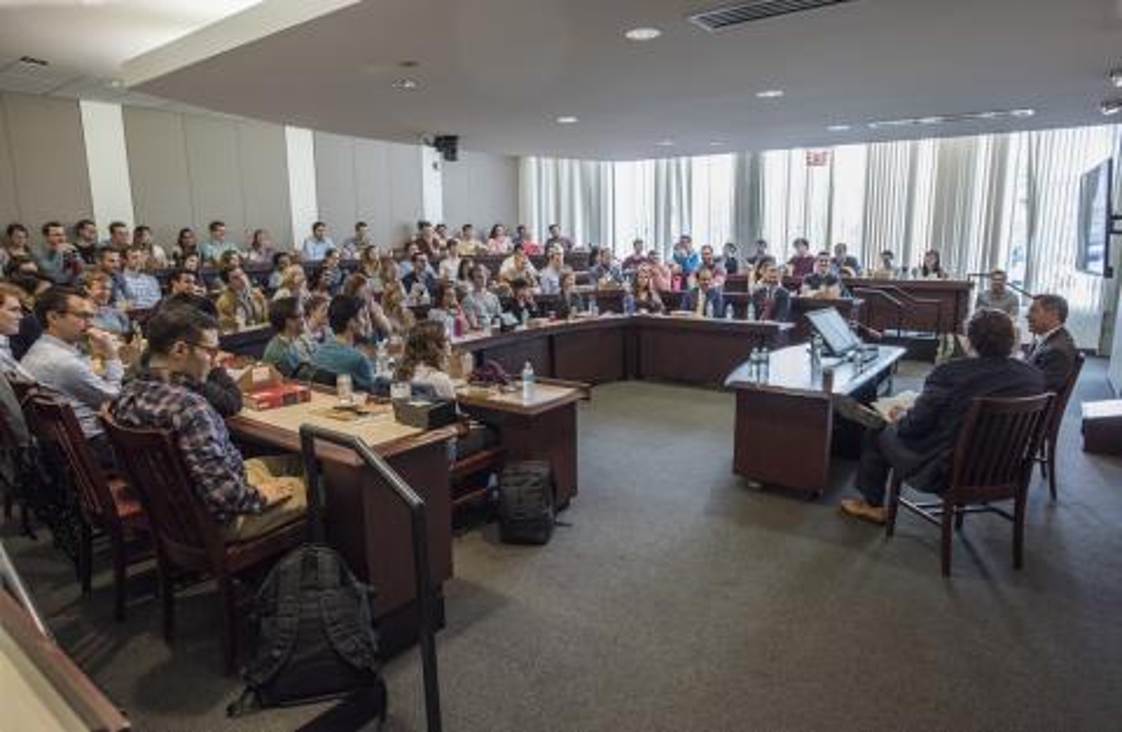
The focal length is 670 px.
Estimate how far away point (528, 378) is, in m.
3.755
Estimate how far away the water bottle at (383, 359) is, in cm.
457.6
